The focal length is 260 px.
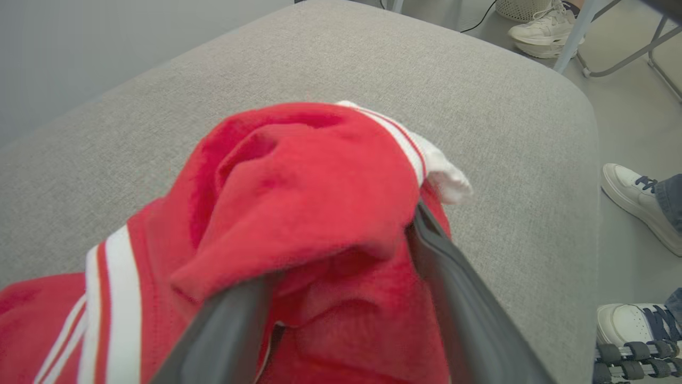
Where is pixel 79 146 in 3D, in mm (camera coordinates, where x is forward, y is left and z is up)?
(189, 198, 28)

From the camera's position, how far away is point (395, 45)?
342 millimetres

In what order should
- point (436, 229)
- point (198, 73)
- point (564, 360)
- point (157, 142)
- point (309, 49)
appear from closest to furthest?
point (436, 229) < point (564, 360) < point (157, 142) < point (198, 73) < point (309, 49)

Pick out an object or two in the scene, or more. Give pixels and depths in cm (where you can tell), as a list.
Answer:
- garment (298,181)
- gray desk (373,58): 31.4 cm

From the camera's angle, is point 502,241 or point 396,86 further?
point 396,86

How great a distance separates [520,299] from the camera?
15.1 centimetres

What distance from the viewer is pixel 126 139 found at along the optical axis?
19.7cm

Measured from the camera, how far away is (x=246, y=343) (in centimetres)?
6.1

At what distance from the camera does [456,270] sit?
7.1 centimetres

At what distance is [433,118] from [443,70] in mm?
99

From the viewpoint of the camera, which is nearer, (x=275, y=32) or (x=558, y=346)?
(x=558, y=346)

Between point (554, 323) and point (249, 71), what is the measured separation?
12.91 inches

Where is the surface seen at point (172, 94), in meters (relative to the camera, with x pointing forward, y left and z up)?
(0.241, 0.157, 0.084)

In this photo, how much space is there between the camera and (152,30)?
0.402 metres

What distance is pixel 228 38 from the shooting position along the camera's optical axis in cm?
32.6

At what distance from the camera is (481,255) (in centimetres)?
16.7

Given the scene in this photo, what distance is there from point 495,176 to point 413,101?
0.356 feet

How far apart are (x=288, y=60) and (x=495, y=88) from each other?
0.240 m
